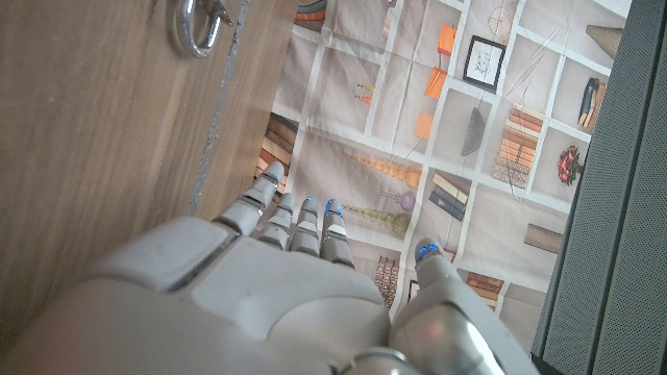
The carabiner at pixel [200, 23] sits 7.0 in from the camera.
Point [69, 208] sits 4.6 in from the camera.
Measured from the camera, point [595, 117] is 24.5 in away.
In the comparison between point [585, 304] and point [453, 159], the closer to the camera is point [453, 159].
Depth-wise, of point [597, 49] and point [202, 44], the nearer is point [202, 44].
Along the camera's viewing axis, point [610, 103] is 46.0 in out.
